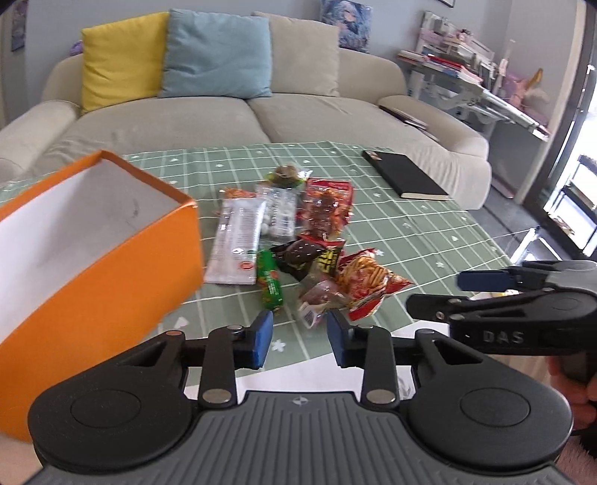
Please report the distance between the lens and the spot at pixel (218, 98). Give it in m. 0.887 m
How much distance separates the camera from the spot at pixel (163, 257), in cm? 22.8 cm
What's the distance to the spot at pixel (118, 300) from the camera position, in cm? 19.4 cm
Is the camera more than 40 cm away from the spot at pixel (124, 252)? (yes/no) No
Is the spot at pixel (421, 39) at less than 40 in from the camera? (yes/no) No
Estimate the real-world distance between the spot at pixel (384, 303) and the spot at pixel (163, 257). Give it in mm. 259 mm
